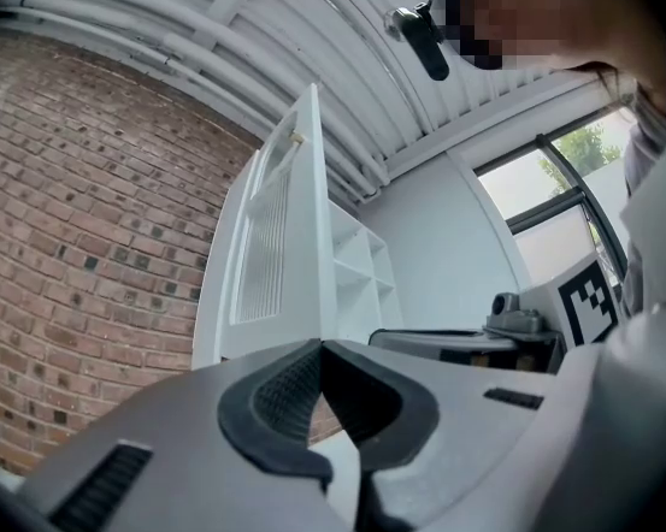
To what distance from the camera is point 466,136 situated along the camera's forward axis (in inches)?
50.95

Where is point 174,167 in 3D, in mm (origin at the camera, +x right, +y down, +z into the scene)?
(-696, -425, 566)

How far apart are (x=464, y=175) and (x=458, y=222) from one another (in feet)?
1.572

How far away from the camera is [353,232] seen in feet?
3.652

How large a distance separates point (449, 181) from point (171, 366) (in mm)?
2169

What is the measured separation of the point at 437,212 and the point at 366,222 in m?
0.741

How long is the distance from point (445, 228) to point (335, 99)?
1.423 metres

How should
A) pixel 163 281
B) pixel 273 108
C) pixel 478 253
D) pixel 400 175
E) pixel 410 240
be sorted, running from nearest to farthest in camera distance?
pixel 163 281
pixel 273 108
pixel 478 253
pixel 410 240
pixel 400 175

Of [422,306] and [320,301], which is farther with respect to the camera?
[422,306]

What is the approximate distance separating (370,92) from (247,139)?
109.2 centimetres

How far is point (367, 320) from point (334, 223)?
0.559 metres

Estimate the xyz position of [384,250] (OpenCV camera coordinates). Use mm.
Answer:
(377, -107, 1296)

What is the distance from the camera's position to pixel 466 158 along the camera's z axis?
141.2 centimetres

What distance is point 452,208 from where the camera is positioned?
4.462 feet

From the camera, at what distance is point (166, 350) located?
419 millimetres

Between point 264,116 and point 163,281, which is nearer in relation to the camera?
point 163,281

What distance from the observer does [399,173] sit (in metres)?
1.745

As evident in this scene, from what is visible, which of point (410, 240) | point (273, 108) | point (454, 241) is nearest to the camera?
point (273, 108)

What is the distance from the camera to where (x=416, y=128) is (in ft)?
4.830

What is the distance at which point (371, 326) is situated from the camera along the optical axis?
0.871 m

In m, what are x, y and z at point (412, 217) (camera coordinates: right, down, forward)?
(0.744, -0.447, 1.589)

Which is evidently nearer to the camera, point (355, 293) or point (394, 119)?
point (355, 293)

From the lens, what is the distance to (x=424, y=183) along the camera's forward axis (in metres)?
1.586
